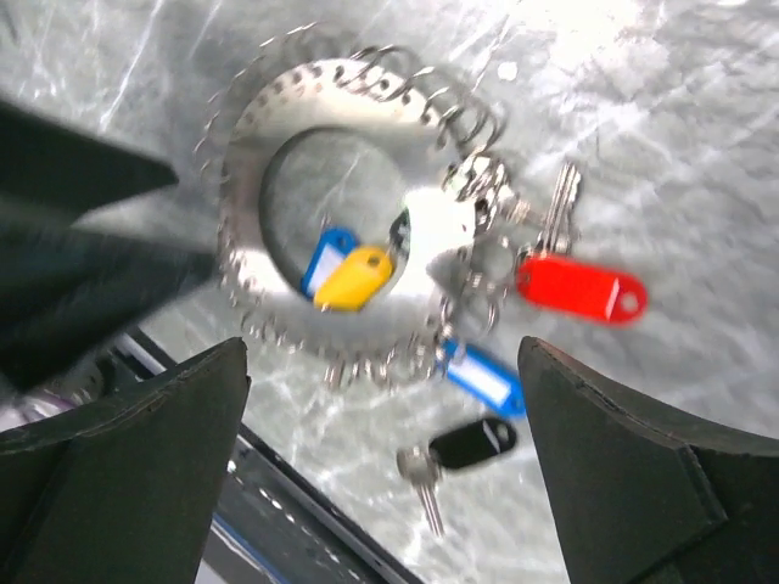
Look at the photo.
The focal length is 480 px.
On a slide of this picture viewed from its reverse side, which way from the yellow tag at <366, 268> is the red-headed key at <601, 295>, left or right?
left

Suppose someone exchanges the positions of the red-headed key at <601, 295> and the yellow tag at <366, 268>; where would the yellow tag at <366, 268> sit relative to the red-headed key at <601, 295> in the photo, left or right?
right

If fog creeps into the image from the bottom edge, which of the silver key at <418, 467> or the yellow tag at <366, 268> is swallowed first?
the silver key

